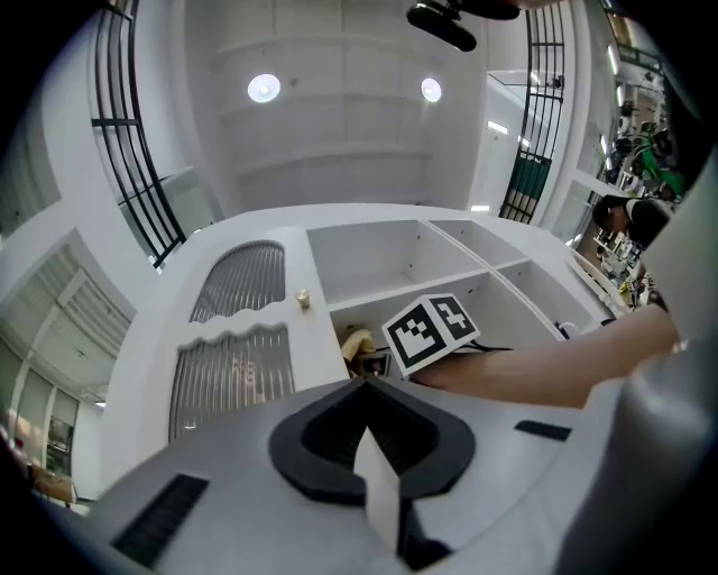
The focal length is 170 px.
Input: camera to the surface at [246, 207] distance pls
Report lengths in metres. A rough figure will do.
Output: 2.8 metres
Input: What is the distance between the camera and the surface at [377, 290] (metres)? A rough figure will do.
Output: 0.6 metres
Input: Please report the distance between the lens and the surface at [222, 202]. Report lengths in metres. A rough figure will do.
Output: 2.5 metres
